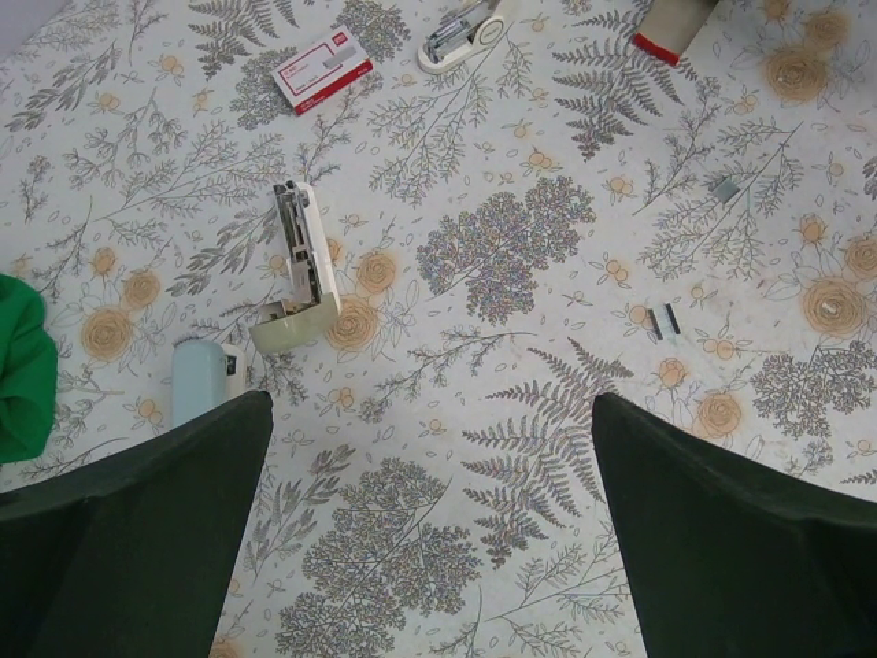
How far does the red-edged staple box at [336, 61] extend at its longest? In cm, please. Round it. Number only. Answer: 7
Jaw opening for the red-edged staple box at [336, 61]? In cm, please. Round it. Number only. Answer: 4
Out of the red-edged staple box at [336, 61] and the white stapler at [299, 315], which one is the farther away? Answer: red-edged staple box
